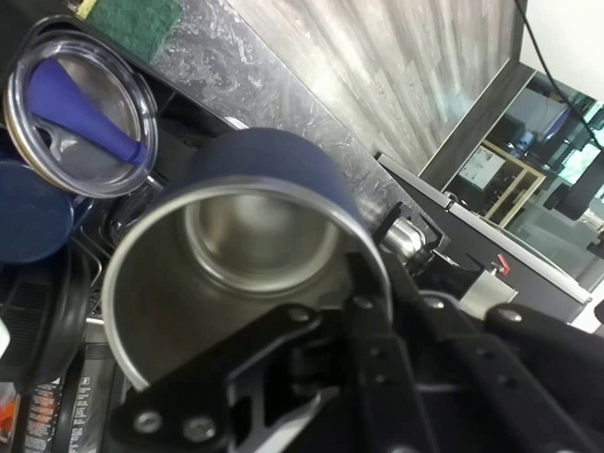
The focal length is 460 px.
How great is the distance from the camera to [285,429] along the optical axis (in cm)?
11.4

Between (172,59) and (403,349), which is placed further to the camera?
(172,59)

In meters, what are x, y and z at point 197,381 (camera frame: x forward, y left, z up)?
(0.094, 0.021, -0.032)

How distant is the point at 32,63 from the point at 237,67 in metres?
0.364

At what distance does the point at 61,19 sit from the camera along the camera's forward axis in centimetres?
21.5

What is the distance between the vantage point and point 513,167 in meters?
4.778

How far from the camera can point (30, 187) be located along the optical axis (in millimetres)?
238

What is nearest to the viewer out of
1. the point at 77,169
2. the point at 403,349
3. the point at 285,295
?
the point at 403,349

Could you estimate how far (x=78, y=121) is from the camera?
24.3 centimetres

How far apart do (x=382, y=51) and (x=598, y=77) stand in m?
2.478

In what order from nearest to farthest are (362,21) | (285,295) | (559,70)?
1. (285,295)
2. (362,21)
3. (559,70)

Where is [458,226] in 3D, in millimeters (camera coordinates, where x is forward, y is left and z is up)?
(3374, -1131, -3)

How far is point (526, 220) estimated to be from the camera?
15.917 ft

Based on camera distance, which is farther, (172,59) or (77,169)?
(172,59)

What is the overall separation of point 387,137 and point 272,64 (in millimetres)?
2940

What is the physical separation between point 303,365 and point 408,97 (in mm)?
3341

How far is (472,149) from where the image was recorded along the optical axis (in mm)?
4988

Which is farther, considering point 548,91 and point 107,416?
point 548,91

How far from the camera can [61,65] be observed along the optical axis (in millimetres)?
239

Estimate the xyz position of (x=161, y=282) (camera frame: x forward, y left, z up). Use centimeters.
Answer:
(18.3, 5.6, -2.2)

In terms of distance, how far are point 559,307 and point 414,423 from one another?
11.926ft

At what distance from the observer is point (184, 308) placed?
0.617 feet

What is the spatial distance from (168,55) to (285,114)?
0.258m
